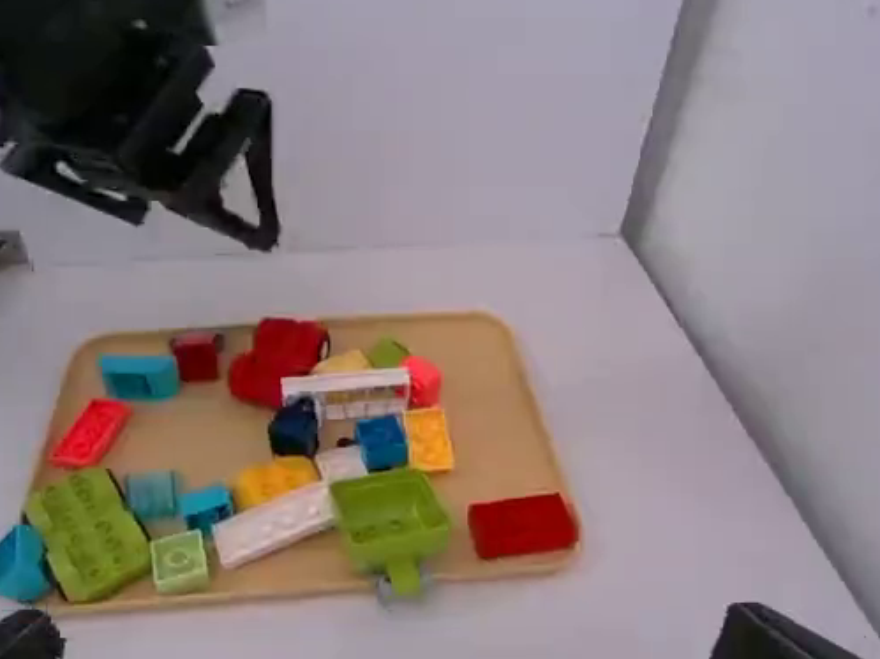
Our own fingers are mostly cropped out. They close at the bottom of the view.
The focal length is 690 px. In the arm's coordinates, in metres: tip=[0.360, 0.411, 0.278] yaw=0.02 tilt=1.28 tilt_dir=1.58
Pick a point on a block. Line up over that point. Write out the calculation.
Block: pixel (531, 524)
Spot straight below the gripper: below the image
Gap right in the image ≈ 0.103 m
Gap up in the image ≈ 0.230 m
Image right, in the arm's axes = (cos(yaw), sin(yaw)) = (cos(0.02), sin(0.02)) = (1.000, 0.020)
Image up, in the arm's axes = (-sin(yaw), cos(yaw)) = (-0.020, 1.000)
Move = gap right · image right + gap up · image up = 0.103 · (1.000, 0.020) + 0.230 · (-0.020, 1.000) = (0.098, 0.232) m
New position = tip + move = (0.360, 0.411) + (0.098, 0.232) = (0.458, 0.643) m
Distance to move = √(0.098² + 0.232²) = 0.252 m
Lined up to begin with (within 0.02 m)? 0.252 ≥ 0.02, so no
